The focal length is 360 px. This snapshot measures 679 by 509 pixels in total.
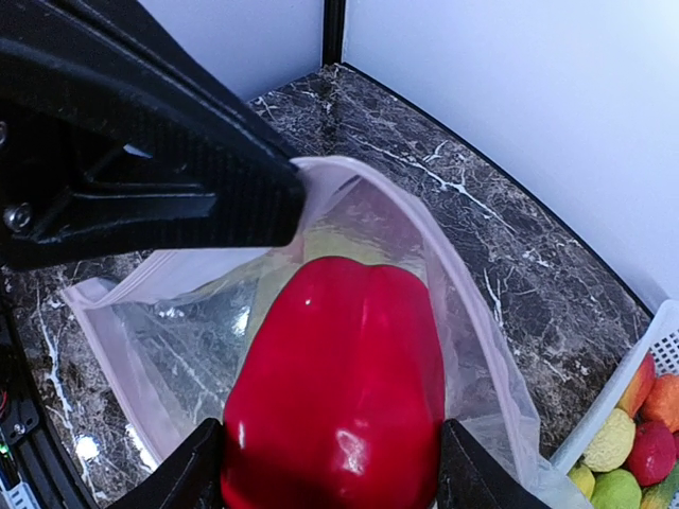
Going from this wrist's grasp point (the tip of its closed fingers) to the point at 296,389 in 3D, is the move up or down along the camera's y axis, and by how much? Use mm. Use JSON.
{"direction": "up", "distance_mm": 18}

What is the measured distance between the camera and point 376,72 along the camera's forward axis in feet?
2.070

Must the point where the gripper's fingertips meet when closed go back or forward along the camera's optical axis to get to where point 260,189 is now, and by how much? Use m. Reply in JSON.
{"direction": "back", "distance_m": 0.034}

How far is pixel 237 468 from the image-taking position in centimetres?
7.9

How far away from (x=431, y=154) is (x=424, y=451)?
20.05 inches

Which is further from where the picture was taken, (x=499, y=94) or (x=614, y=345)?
(x=499, y=94)

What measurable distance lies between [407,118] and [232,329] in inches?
16.99

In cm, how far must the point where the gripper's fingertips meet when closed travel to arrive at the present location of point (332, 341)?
2.9

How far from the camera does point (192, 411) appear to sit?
1.085ft

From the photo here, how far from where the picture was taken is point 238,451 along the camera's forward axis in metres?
0.081

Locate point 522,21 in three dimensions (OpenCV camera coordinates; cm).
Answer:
(25.9, -31.4, 37.0)

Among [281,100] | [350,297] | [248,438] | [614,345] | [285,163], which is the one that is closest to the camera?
[285,163]

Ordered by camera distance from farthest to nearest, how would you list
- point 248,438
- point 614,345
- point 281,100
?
point 281,100 → point 614,345 → point 248,438

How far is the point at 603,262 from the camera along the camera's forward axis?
0.455 m

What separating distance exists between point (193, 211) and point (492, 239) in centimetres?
46.3

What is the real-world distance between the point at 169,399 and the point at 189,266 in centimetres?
31.3

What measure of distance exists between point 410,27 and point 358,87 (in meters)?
0.147

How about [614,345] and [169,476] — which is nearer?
[169,476]

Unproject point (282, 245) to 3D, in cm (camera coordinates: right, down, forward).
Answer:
(-0.9, -0.2, 6.9)

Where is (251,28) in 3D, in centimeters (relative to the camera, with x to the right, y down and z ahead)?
(-12.8, -37.3, 50.7)

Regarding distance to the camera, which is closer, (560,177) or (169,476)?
(169,476)

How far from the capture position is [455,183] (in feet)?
1.643

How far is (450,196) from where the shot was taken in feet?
1.602

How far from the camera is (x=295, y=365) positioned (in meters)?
0.090

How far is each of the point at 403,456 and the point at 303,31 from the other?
688 mm

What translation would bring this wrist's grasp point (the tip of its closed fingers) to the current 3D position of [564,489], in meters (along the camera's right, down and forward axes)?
(0.215, 0.162, 0.142)

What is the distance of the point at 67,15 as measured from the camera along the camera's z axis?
0.044 meters
